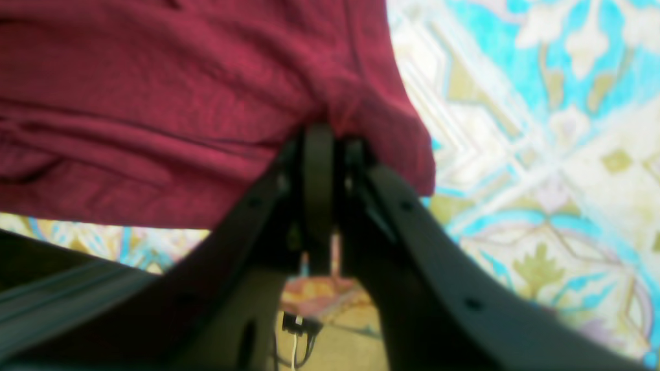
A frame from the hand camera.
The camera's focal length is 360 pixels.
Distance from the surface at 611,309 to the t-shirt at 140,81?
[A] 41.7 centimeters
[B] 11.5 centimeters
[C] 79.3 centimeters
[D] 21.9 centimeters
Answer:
D
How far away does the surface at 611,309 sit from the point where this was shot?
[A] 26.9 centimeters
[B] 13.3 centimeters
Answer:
B
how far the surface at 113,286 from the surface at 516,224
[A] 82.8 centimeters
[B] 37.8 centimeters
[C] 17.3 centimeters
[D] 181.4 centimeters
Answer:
B
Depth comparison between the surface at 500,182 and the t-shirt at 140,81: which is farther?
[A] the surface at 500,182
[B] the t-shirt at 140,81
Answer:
B
